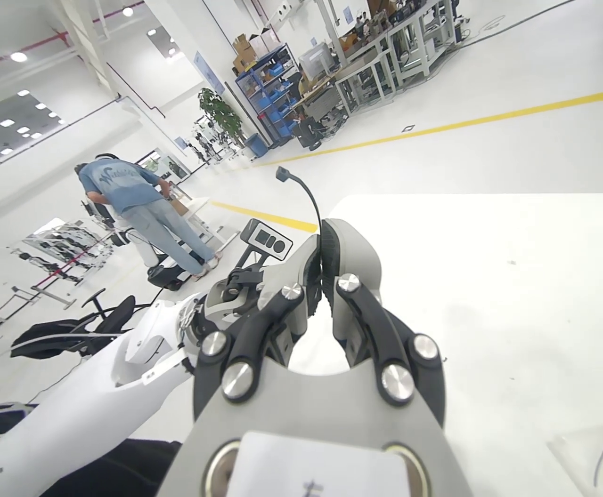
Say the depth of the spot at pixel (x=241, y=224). Estimated at 311 centimetres.
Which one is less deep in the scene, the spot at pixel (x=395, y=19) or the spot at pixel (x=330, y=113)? The spot at pixel (x=395, y=19).
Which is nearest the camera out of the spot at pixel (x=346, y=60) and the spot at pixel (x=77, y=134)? The spot at pixel (x=346, y=60) is closer.
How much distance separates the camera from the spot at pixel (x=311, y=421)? Looks like 5 centimetres.
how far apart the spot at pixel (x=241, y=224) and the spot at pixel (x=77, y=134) About 530 centimetres.
